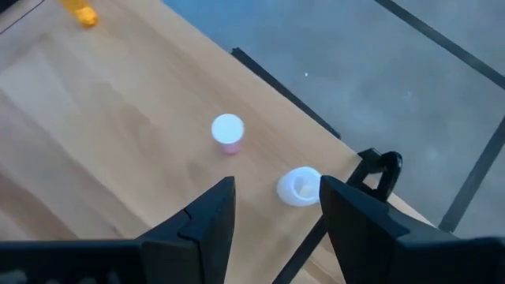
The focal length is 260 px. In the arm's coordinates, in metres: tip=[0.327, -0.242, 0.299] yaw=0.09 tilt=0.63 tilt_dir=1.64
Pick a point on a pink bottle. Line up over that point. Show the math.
Pink bottle: pixel (229, 132)
Spot straight below the gripper: (265, 202)
Gap right in the picture ≈ -0.033 m
Gap up in the picture ≈ 0.054 m
Picture right, in the arm's axes = (cos(yaw), sin(yaw)) = (cos(0.09), sin(0.09)) = (0.996, 0.090)
Picture up, in the arm's axes = (-sin(yaw), cos(yaw)) = (-0.090, 0.996)
Move = gap right × picture right + gap up × picture up = -0.033 × (0.996, 0.090) + 0.054 × (-0.090, 0.996) = (-0.038, 0.051) m
Target = tip + move = (0.327, -0.242) + (-0.038, 0.051) = (0.289, -0.191) m
Distance to move = √((-0.038)² + 0.051²) = 0.064 m
Already lined up (within 0.02 m)? 0.064 ≥ 0.02, so no
